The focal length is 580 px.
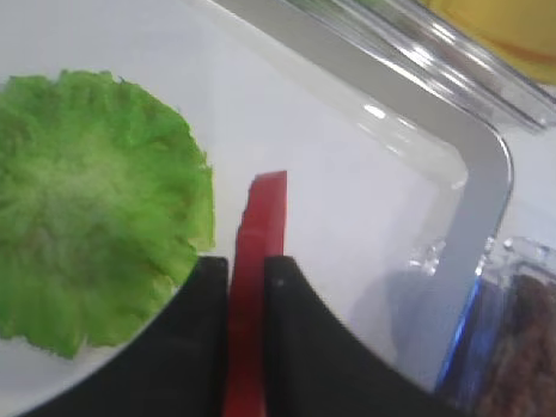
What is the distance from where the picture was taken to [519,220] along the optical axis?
34.5 cm

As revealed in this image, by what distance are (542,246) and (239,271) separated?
0.847ft

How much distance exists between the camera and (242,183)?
11.54 inches

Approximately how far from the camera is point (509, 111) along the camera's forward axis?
29.8cm

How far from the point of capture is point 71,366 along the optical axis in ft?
0.859

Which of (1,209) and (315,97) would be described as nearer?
(1,209)

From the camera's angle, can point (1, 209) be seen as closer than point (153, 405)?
No

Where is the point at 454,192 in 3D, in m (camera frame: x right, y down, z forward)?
(0.098, -0.009, 0.331)

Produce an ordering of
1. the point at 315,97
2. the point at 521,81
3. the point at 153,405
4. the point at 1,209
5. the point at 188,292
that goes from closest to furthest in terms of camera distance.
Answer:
1. the point at 153,405
2. the point at 188,292
3. the point at 1,209
4. the point at 521,81
5. the point at 315,97

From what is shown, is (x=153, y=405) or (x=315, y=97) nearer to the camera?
(x=153, y=405)

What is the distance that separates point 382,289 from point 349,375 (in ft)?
0.799

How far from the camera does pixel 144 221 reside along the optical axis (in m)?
0.256

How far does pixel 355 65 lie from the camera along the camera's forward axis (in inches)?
11.87

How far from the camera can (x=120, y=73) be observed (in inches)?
10.93

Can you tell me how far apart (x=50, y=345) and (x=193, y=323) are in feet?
0.576

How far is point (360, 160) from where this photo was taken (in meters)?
0.314

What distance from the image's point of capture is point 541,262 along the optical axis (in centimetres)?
31.8

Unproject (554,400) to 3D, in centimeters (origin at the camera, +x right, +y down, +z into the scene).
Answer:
(11.3, 7.9, 25.2)

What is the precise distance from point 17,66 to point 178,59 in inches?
2.97

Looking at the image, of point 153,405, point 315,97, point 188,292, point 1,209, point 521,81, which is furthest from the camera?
point 315,97

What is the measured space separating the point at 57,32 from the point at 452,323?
239mm

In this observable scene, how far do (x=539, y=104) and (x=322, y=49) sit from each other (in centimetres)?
10.7

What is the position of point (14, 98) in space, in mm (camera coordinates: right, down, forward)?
(-113, -47, 245)
